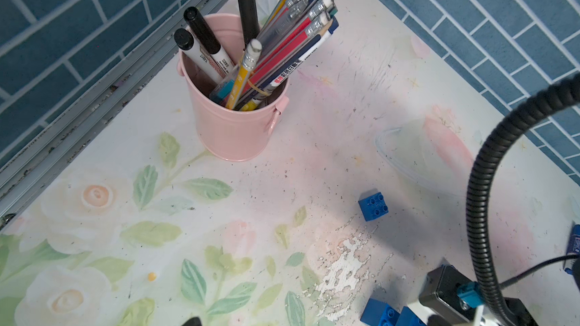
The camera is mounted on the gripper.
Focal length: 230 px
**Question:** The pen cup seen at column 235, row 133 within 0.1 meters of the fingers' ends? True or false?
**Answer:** false

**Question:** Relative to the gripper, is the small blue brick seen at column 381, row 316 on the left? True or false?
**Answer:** false

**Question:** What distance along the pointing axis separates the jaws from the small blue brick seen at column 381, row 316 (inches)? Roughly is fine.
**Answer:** The small blue brick seen at column 381, row 316: 5 inches.

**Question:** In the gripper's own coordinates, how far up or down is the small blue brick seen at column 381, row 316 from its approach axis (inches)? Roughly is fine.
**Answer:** It's 7 inches down.

